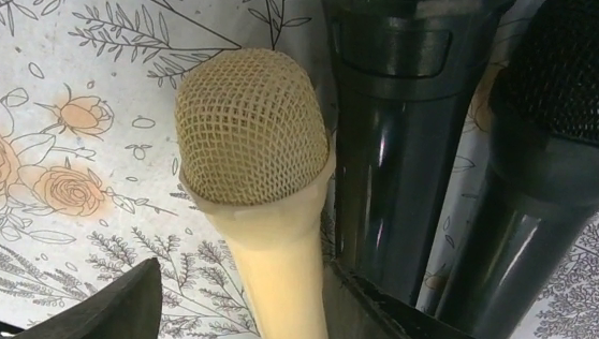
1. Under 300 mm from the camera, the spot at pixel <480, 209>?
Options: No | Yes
Yes
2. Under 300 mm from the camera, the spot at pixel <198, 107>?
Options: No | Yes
Yes
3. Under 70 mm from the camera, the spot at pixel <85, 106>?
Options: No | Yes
No
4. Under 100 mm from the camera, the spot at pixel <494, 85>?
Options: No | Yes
No
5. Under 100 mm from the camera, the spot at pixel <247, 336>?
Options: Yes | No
No
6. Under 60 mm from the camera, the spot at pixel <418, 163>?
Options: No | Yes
No
